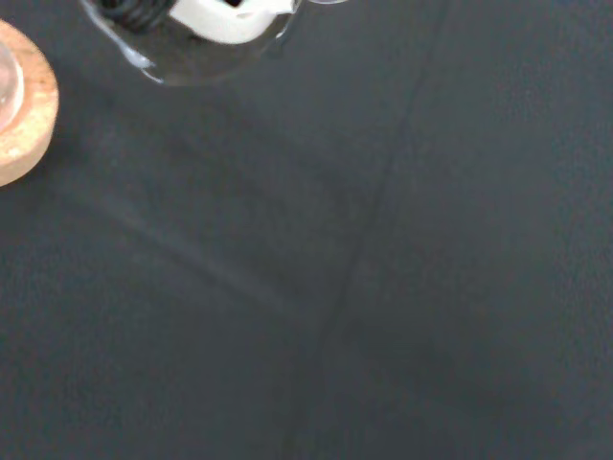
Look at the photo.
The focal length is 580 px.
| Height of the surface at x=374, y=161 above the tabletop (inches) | 0 |
